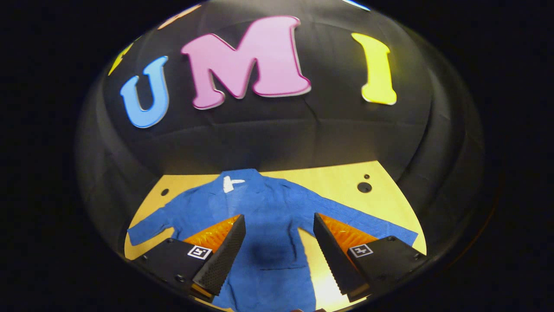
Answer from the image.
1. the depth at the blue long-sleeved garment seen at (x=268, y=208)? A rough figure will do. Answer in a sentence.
The distance from the camera to the blue long-sleeved garment seen at (x=268, y=208) comes out to 351 mm.
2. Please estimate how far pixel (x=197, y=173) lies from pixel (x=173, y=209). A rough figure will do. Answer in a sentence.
Pixel (x=197, y=173) and pixel (x=173, y=209) sit about 238 mm from each other.
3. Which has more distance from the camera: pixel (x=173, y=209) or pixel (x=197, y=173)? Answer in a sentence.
Of the pair pixel (x=197, y=173) and pixel (x=173, y=209), the one farther out is pixel (x=197, y=173).
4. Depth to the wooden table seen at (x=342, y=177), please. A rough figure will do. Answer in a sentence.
From the lens, the wooden table seen at (x=342, y=177) is about 454 mm away.
